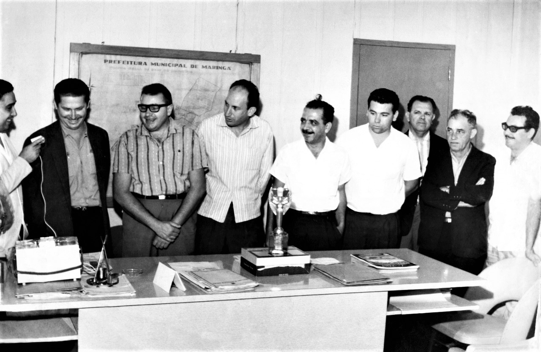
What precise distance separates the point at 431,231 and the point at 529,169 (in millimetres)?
847

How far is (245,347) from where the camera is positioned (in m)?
2.36

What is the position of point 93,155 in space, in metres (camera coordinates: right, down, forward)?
(-1.06, -0.12, 3.37)

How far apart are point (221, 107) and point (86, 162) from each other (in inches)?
43.6

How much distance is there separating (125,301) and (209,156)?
65.9 inches

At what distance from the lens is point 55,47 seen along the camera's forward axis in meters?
3.68

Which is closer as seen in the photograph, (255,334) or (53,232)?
(255,334)

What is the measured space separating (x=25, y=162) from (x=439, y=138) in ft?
9.33

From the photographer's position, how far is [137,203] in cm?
339

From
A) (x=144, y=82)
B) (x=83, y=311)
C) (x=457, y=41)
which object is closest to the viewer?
(x=83, y=311)

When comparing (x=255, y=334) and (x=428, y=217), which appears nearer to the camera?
(x=255, y=334)

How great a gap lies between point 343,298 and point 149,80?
7.16 feet

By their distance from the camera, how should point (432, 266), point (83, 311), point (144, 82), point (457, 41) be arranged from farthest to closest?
1. point (457, 41)
2. point (144, 82)
3. point (432, 266)
4. point (83, 311)

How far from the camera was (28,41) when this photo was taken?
11.9ft

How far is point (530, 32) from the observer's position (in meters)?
4.70

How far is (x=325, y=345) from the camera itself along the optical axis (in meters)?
2.48

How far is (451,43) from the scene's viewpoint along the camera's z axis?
14.9 ft

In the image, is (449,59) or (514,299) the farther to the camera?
(449,59)

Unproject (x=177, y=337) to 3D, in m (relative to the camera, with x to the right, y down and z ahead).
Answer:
(-0.37, 0.65, 2.24)

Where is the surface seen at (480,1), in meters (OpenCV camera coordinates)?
(1.71, -1.42, 4.55)

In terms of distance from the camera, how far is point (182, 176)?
3.51m

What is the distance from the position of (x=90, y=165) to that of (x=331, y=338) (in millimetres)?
1786

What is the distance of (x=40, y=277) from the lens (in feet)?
7.38
